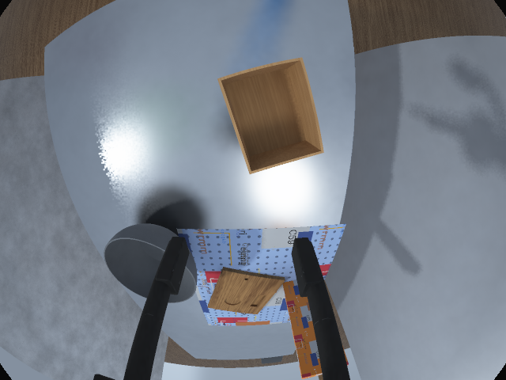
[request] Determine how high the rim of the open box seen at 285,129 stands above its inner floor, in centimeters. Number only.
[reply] 5.5
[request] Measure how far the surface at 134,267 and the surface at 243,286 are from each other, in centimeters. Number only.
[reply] 22.5
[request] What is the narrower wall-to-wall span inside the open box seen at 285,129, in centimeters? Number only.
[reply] 8.0
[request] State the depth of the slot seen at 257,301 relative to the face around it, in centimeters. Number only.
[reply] 0.6
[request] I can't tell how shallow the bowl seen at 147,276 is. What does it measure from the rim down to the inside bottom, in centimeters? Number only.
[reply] 7.3
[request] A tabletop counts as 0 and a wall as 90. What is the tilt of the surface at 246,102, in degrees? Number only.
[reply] 0
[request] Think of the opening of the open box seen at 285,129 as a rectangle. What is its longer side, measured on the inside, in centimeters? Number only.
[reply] 9.8
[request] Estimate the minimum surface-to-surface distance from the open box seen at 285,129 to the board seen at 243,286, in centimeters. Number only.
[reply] 21.7
